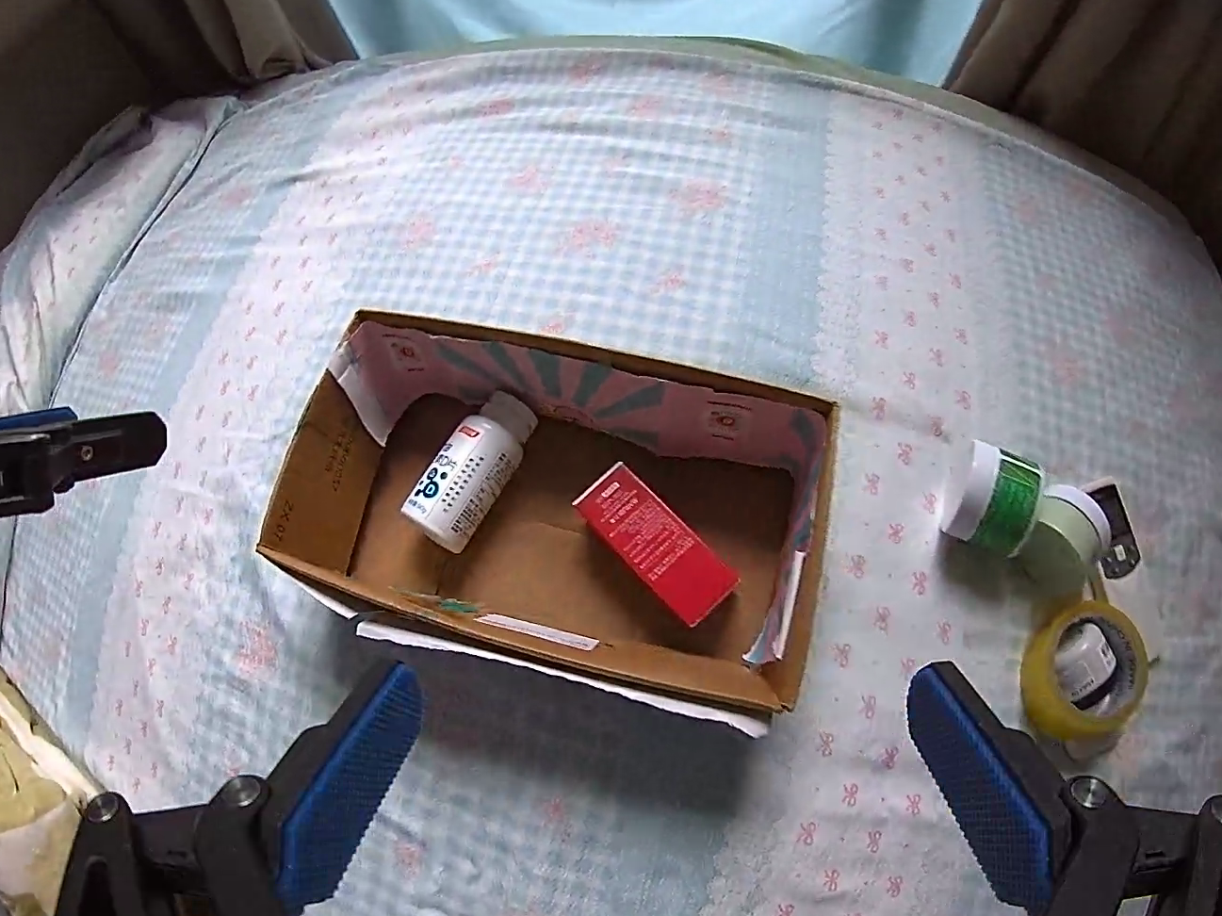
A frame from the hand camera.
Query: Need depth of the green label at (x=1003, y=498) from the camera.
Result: 12.4 inches
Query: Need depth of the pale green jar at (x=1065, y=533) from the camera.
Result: 12.3 inches
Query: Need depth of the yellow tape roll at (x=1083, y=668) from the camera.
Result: 11.8 inches
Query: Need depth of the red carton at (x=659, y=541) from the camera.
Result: 12.5 inches
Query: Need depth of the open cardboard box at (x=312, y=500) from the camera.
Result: 12.2 inches
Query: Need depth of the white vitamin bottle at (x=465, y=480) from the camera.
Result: 13.0 inches
